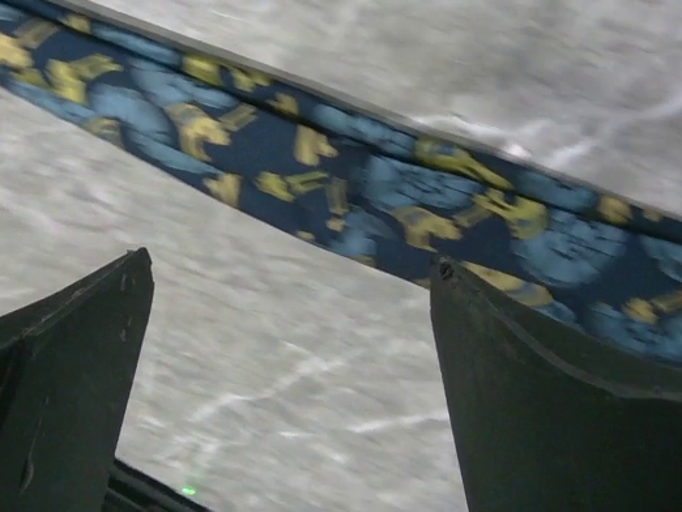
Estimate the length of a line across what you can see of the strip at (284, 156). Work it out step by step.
Real size: about 6.0 cm
Edges: (262, 219), (309, 88)
Size in pixels = sqrt((309 - 262)^2 + (219 - 88)^2) = 139 px
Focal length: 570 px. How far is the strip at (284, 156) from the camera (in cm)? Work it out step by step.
Distance = focal length * real size / size in pixels = 570 * 6.0 / 139 = 24.6 cm
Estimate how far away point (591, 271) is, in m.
0.22
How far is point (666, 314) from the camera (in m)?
0.21
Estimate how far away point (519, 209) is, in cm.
21.5
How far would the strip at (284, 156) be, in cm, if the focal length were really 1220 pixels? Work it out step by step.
Distance = focal length * real size / size in pixels = 1220 * 6.0 / 139 = 52.7 cm
